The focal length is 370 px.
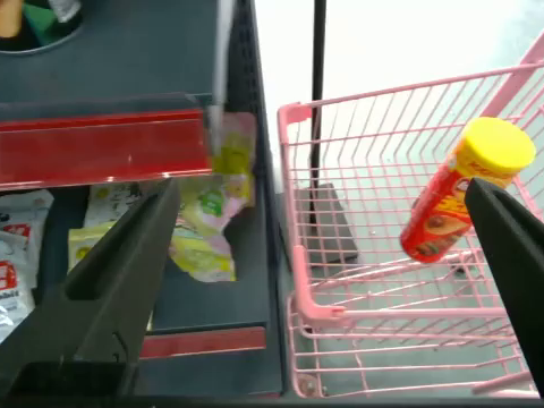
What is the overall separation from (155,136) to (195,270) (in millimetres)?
371

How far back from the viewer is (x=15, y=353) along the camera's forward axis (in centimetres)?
6.5

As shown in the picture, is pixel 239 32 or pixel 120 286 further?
pixel 239 32

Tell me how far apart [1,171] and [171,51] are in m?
0.106

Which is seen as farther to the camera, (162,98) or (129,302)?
(162,98)

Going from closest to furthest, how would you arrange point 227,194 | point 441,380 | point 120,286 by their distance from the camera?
point 120,286
point 227,194
point 441,380

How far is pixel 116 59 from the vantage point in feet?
0.633

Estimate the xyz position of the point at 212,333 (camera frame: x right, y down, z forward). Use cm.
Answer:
(-8.2, 18.1, 51.7)

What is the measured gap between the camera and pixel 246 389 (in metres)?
0.780

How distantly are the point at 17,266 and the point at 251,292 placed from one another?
33.7 centimetres

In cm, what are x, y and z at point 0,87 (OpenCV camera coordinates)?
(-13.2, -5.7, 18.5)

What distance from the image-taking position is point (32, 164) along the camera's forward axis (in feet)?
0.629

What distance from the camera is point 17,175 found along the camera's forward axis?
19.5 centimetres

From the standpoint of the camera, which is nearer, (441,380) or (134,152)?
(134,152)

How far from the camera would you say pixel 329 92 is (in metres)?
1.705

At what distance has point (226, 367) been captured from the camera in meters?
0.810

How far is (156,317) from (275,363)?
37.2 centimetres

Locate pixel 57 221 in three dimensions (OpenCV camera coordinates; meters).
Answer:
(-0.359, 0.029, 0.633)

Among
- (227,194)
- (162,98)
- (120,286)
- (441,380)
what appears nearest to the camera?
(120,286)

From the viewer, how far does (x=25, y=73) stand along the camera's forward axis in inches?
7.52

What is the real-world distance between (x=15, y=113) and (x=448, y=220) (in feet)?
1.293

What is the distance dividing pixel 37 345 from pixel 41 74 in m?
0.170

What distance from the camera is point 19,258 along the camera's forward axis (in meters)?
0.554
